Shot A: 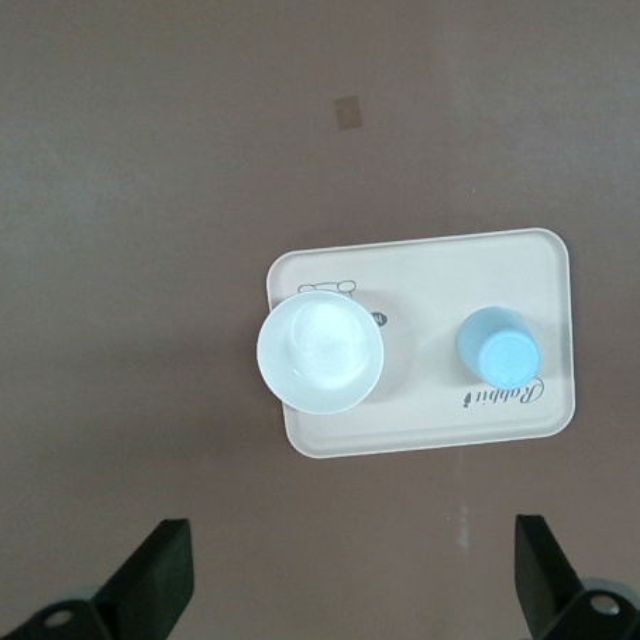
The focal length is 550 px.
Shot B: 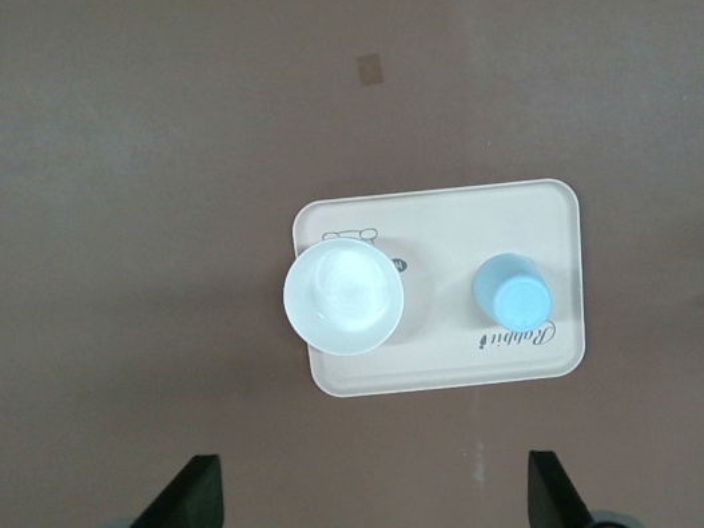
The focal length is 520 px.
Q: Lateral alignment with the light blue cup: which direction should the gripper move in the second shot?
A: right
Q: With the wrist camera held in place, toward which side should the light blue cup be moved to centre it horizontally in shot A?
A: left
